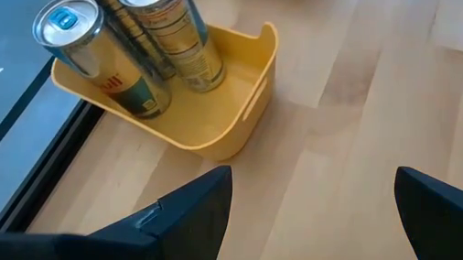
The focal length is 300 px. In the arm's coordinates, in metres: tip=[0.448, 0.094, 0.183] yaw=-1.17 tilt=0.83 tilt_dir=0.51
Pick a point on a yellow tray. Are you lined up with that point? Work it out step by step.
Yellow tray: at (206, 123)
Where the gripper would land if lowered vertically: (312, 240)
Offset right in the image ≈ -0.112 m
Offset up in the image ≈ 0.125 m
Image right, in the arm's axes = (cos(yaw), sin(yaw)) = (cos(-1.17), sin(-1.17)) = (0.390, -0.921)
Image up, in the arm's axes = (-sin(yaw), cos(yaw)) = (0.921, 0.390)
Move = offset right × image right + offset up × image up = -0.112 × (0.390, -0.921) + 0.125 × (0.921, 0.390) = (0.071, 0.152) m
Goal = tip + move = (0.448, 0.094) + (0.071, 0.152) = (0.519, 0.246) m
Distance to move = √(0.071² + 0.152²) = 0.168 m
Lined up (within 0.02 m)? 0.168 ≥ 0.02, so no
